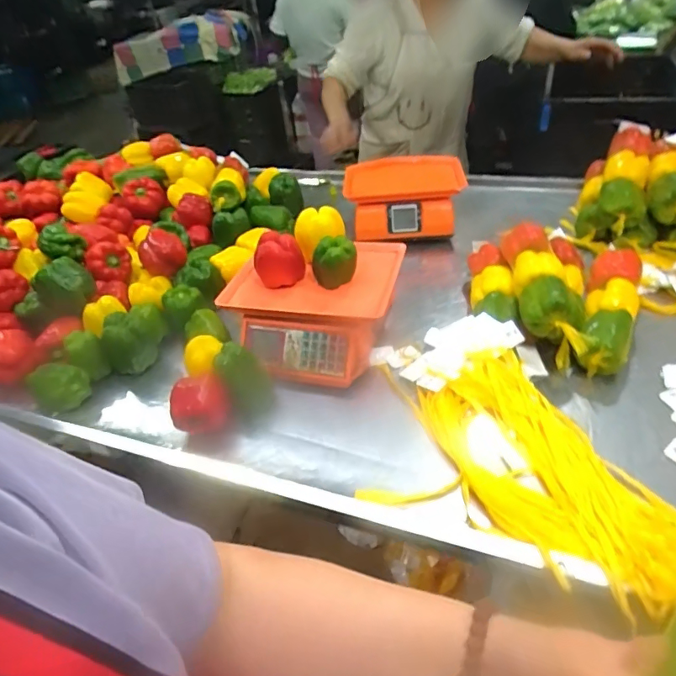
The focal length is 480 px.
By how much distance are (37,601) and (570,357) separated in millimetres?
762

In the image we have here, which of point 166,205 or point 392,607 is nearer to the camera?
point 392,607

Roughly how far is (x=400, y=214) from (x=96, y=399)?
74.0 centimetres

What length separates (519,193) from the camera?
51.12 inches

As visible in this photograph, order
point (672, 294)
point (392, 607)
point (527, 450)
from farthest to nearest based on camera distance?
point (672, 294)
point (527, 450)
point (392, 607)

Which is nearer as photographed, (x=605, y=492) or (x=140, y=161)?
(x=605, y=492)

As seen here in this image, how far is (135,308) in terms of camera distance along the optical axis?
930 millimetres

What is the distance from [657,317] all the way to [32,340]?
111.4cm

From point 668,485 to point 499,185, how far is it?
942 millimetres

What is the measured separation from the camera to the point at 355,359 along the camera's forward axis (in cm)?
77.7

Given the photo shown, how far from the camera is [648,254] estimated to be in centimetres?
96.2

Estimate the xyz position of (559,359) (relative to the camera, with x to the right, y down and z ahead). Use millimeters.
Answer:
(350, 34, 751)

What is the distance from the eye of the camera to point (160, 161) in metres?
1.302

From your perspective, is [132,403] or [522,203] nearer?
[132,403]

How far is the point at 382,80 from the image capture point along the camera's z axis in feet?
4.974

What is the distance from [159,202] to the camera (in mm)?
1182

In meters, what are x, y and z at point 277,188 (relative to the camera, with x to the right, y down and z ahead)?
(-0.158, -0.392, 1.249)

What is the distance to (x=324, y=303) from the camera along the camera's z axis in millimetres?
770

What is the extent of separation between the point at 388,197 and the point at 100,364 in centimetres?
70.4

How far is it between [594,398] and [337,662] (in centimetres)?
58.9

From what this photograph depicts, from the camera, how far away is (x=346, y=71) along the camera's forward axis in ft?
4.800

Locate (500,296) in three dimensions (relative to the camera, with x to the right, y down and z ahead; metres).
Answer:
(0.280, -0.072, 0.819)

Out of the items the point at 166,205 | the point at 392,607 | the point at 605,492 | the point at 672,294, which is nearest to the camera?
the point at 392,607
